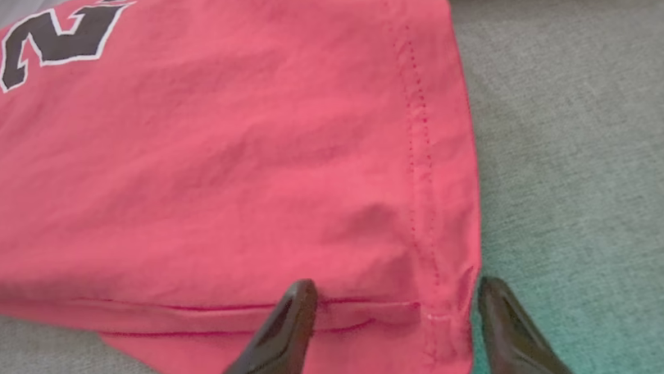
I want the one farther from the camera, the spot at (490, 258) or the spot at (552, 19).

spot at (552, 19)

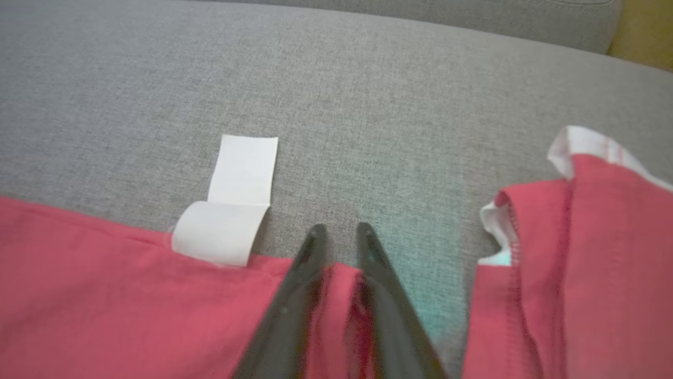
I want the one farther from the camera, the spot at (511, 70) or the spot at (167, 211).

spot at (511, 70)

